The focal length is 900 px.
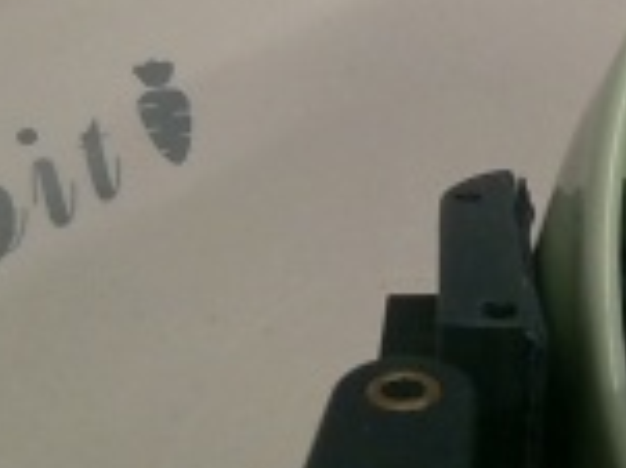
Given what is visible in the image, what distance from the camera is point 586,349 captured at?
74mm

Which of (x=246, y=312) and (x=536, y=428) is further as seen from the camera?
(x=246, y=312)

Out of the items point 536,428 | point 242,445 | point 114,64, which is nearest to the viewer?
point 536,428

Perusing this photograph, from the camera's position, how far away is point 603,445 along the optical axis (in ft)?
0.231

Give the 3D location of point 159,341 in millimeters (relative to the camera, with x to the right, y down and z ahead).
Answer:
(-22, 16, 139)

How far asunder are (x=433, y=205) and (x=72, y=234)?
0.191ft

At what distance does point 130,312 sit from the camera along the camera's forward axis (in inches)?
5.54

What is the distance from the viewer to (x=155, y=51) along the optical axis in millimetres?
160

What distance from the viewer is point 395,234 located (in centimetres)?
15.2

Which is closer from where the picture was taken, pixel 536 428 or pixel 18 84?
pixel 536 428

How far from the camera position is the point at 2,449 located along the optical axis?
0.130 metres

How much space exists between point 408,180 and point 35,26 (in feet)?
0.221

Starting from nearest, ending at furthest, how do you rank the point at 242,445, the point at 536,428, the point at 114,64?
the point at 536,428 → the point at 242,445 → the point at 114,64

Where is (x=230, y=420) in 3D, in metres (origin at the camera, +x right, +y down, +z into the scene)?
(-0.011, 0.027, 0.136)

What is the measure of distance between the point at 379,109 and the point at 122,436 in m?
0.070

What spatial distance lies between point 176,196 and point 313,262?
2.4 centimetres

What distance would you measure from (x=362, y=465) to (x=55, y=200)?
96 mm

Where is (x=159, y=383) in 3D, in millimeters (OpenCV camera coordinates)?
(-21, 21, 137)

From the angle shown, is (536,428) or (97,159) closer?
(536,428)

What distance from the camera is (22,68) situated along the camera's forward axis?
0.155 metres

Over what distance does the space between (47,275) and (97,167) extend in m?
0.019

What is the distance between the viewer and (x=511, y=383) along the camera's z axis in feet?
0.242

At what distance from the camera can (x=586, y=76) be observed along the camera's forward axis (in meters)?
0.173
